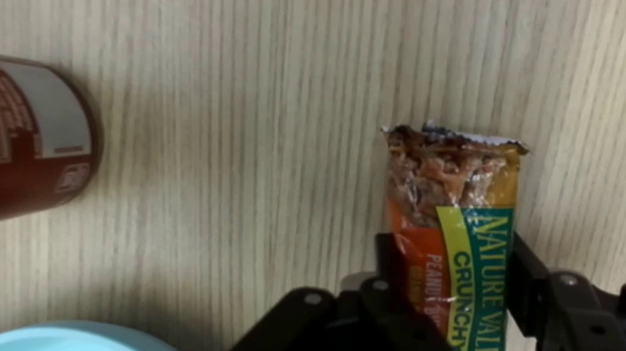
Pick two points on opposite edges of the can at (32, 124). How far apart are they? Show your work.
Real size ≈ 5.1 cm
Endpoints: (32, 61), (32, 212)
Size in pixels = 212 - 61 = 151 px
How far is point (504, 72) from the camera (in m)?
0.16
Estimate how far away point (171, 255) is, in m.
0.18
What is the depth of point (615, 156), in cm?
16.4
